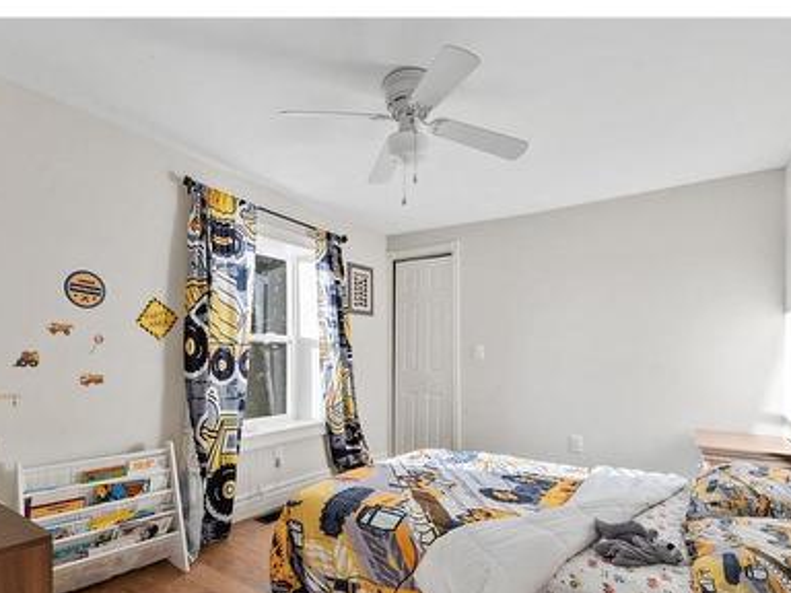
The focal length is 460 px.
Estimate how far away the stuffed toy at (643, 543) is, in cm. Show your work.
Edges: (593, 548), (677, 547)
Real size ≈ 28.9 cm
Size in the image = √((677 - 593)² + (548 - 547)²) = 84 px
Depth = focal length · real size / size in the image = 460 · 28.9 / 84 = 158.3 cm
